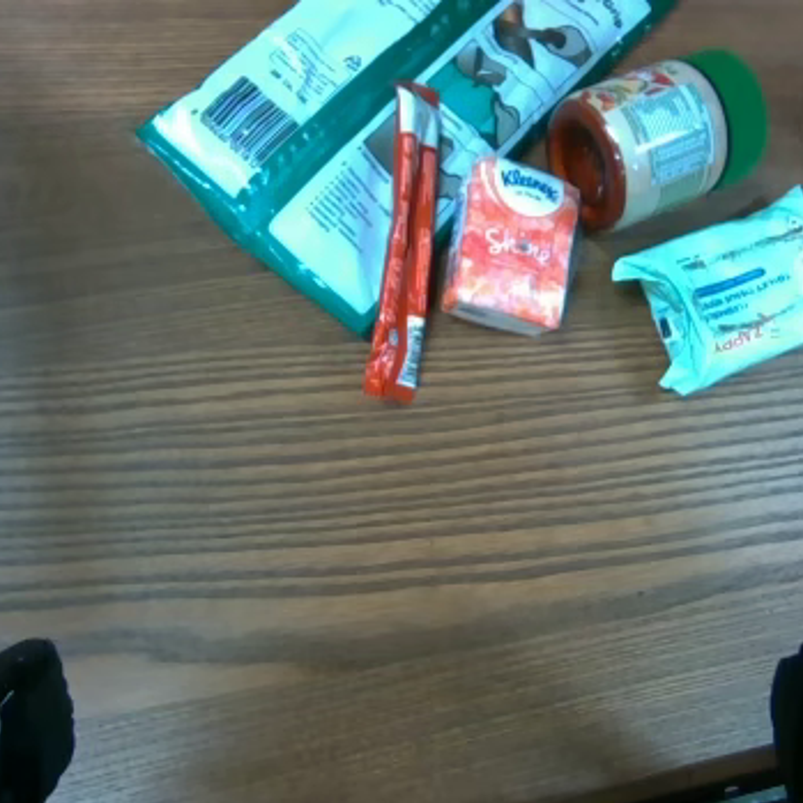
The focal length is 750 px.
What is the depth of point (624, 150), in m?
0.322
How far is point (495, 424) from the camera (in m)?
0.362
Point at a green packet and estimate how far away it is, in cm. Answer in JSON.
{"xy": [274, 139], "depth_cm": 34.5}
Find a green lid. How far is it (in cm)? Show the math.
Location: (719, 65)
Endpoints: (715, 50), (748, 172)
Size in pixels = sqrt((748 - 715)^2 + (172 - 50)^2) = 126 px
Actual size: about 5.8 cm
Depth = focal length * actual size / size in pixels = 750 * 5.8 / 126 = 34.5 cm
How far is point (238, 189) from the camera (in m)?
0.339
